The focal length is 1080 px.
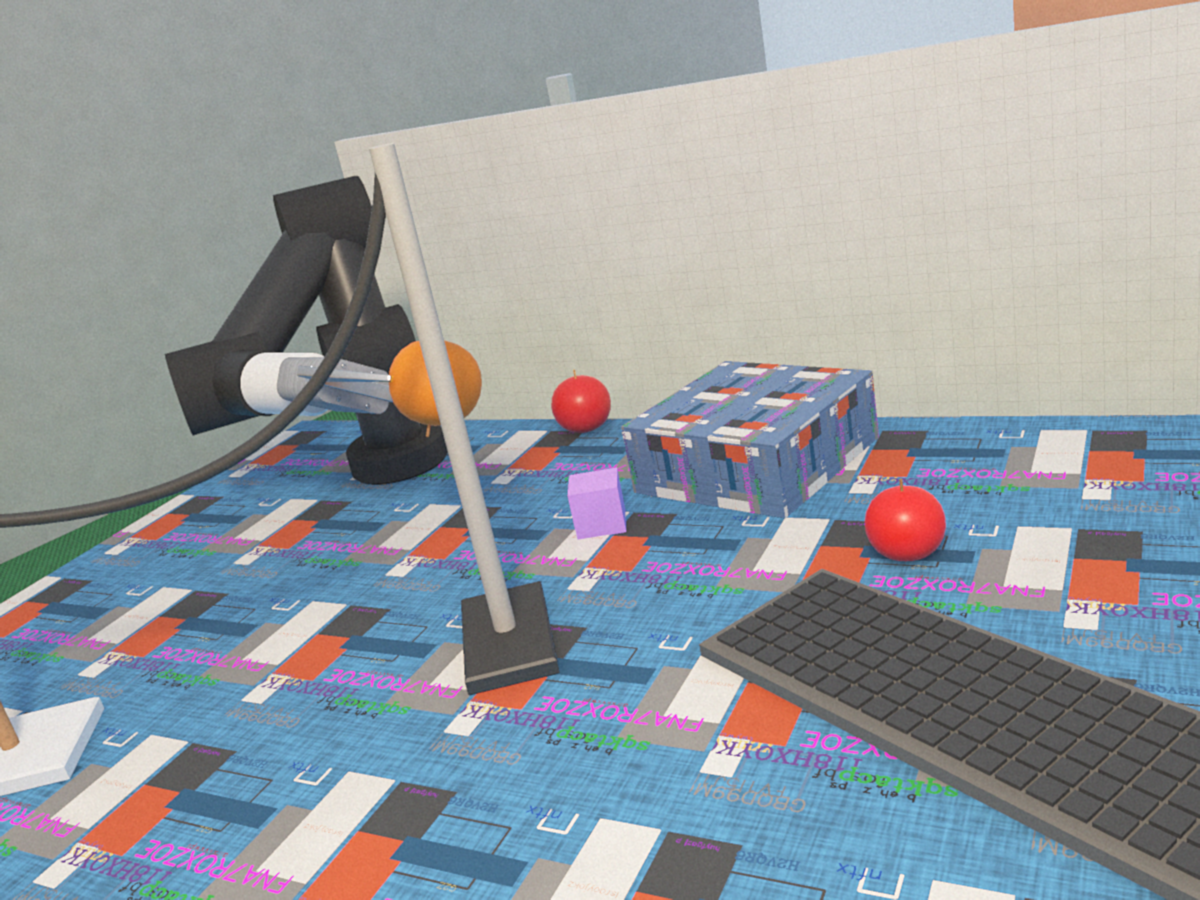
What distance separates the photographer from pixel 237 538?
115.7 centimetres

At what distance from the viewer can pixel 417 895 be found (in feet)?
2.04

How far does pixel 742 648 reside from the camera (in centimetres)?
75.8

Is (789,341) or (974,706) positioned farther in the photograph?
(789,341)

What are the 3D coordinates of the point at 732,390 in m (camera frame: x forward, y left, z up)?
(1.079, -0.132, 0.059)

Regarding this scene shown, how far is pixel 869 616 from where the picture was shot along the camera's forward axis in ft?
2.51

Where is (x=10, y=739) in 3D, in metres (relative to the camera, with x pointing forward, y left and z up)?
(0.820, 0.446, -0.219)

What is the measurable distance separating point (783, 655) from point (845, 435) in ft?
1.13

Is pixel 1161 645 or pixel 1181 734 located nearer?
pixel 1181 734

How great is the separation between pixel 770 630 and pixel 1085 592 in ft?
0.74

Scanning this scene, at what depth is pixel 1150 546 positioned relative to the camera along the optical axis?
0.81 metres

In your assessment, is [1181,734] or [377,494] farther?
[377,494]

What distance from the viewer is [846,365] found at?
1.38 m

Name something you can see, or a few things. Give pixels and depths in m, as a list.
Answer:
- keyboard (988, 721): 0.643 m

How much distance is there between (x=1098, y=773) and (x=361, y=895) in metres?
0.42

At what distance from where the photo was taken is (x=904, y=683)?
2.268 ft

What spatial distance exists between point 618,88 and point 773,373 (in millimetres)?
4140

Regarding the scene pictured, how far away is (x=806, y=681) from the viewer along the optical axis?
27.94 inches
